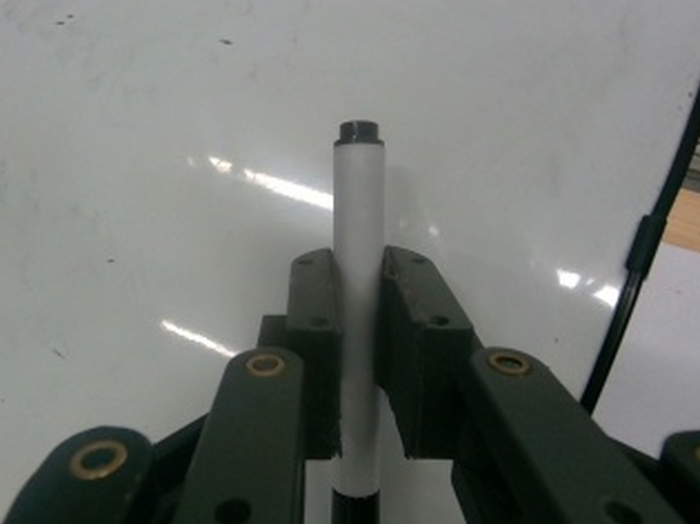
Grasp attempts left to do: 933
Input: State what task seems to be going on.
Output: Possibly writing on or wiping a whiteboard, or picking and placing
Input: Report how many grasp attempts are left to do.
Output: There are 933 grasp attempts left to do.
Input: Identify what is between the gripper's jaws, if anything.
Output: A white marker with black ends
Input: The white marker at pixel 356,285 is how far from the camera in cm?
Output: About 9.4 cm
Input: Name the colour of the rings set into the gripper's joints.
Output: Gold or brass
